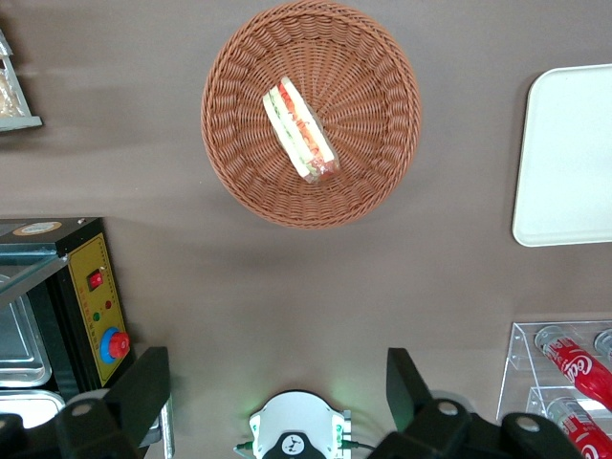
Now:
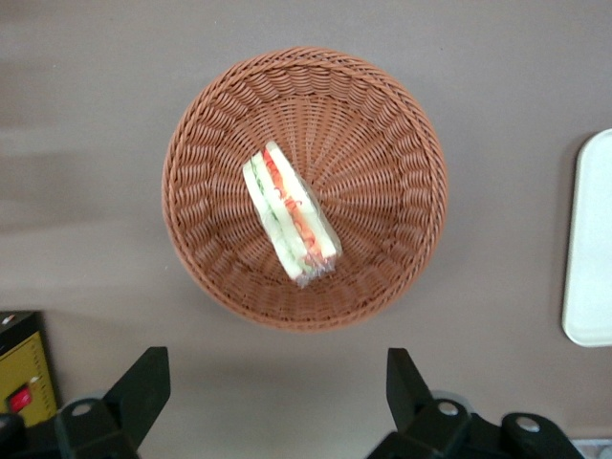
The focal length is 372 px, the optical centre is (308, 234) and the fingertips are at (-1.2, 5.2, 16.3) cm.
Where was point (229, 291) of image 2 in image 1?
[252, 197]
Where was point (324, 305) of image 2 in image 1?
[325, 209]
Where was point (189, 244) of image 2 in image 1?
[222, 159]
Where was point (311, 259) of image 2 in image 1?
[316, 163]
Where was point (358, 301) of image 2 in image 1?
[351, 206]
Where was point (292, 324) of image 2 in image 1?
[300, 223]
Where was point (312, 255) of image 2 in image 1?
[317, 160]
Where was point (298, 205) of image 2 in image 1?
[306, 124]
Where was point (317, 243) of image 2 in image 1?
[321, 151]
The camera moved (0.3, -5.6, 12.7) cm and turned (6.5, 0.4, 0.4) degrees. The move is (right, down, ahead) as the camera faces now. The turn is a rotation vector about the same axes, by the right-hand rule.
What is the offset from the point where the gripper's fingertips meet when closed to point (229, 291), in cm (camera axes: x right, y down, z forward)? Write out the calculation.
In image 1: (252, 197)
Lens distortion: small
Without the rotation = (252, 197) rotated by (-6.5, -0.4, -0.4) degrees = (250, 240)
Parallax in y = 240 - 291 = -51 px
Pixels from centre = 240 - 234 = 6 px
Depth = (focal length · move down - pixels from centre · move ahead) / parallax = (372 · (-5.6) - 6 · 12.7) / (-51) = (-2083.2 - 76.2) / (-51) = -2159.4 / (-51) = 42.3 cm
Right of the camera = (x - centre x) · depth / focal length = (229 - 308) · 42.3 / 372 = -9.0 cm
Down from the camera = (y - centre y) · depth / focal length = (291 - 234) · 42.3 / 372 = 6.5 cm
Offset = (right, down, depth) - fingertips = (-9.0, 6.5, 42.3) - (-1.2, 5.2, 16.3) = (-7.8, 1.3, 26.0) cm
Between the fingers? no
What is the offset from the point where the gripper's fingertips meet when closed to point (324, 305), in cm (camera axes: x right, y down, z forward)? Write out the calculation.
In image 1: (325, 209)
Lens distortion: small
Without the rotation = (325, 209) rotated by (-6.5, -0.4, -0.4) degrees = (322, 251)
Parallax in y = 251 - 305 = -54 px
Pixels from centre = 251 - 234 = 17 px
Depth = (focal length · move down - pixels from centre · move ahead) / parallax = (372 · (-5.6) - 17 · 12.7) / (-54) = (-2083.2 - 215.9) / (-54) = -2299.1 / (-54) = 42.6 cm
Right of the camera = (x - centre x) · depth / focal length = (324 - 308) · 42.6 / 372 = 1.8 cm
Down from the camera = (y - centre y) · depth / focal length = (305 - 234) · 42.6 / 372 = 8.1 cm
Offset = (right, down, depth) - fingertips = (1.8, 8.1, 42.6) - (-1.2, 5.2, 16.3) = (3.0, 2.9, 26.3) cm
Between the fingers? no
